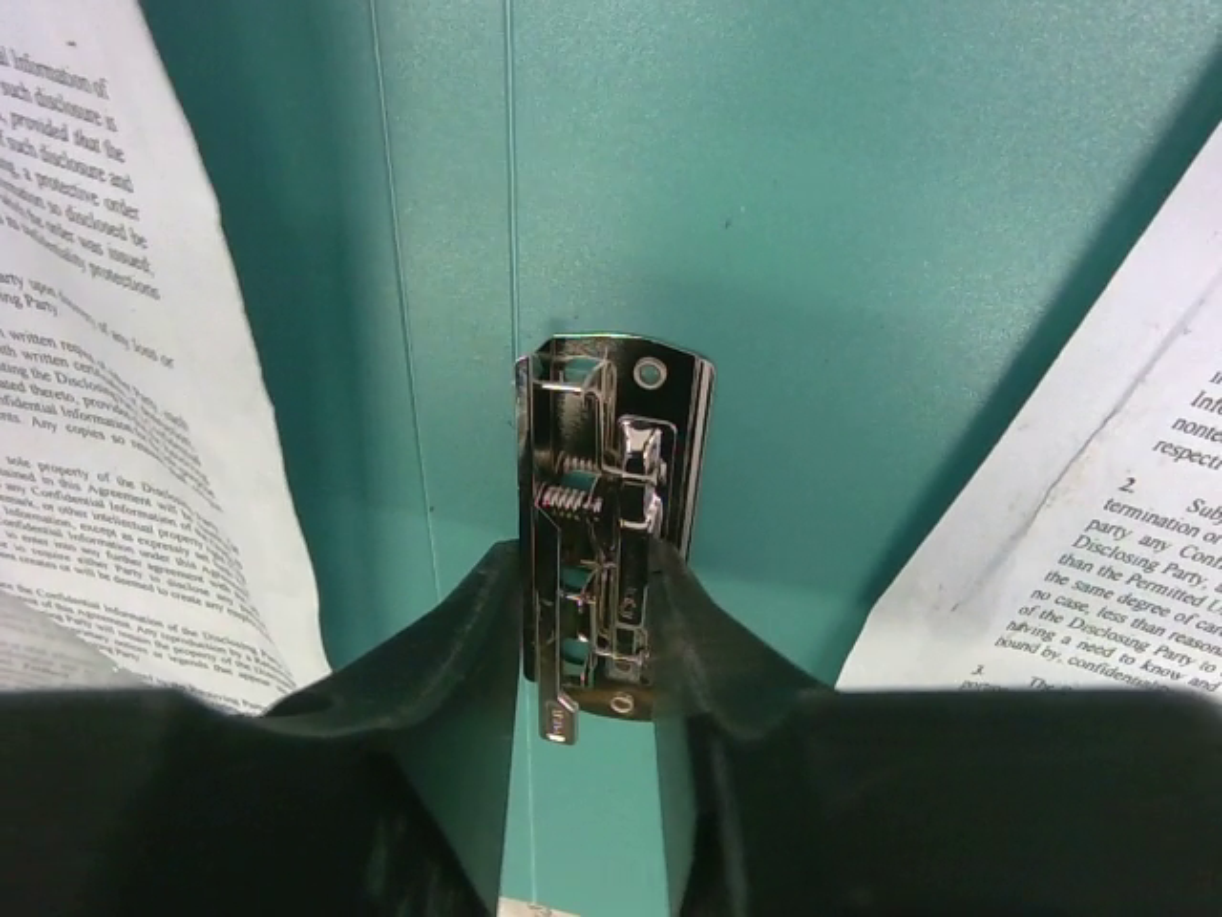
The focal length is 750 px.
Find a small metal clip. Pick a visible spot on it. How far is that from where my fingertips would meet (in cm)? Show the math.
Where the fingertips would meet: pixel (585, 562), depth ≈ 14.9 cm
Small metal clip: pixel (608, 478), depth ≈ 13.8 cm
Forward = object depth - fingertip depth = 13.8 - 14.9 = -1.1 cm
Right of the fingertips ≈ 0.5 cm
Down from the fingertips ≈ -1.7 cm
Total distance = √(forward² + right² + down²) = √((-1.1)² + 0.5² + (-1.7)²) = 2.1 cm
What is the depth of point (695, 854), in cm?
6.1
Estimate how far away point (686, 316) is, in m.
0.127
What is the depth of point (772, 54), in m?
0.105
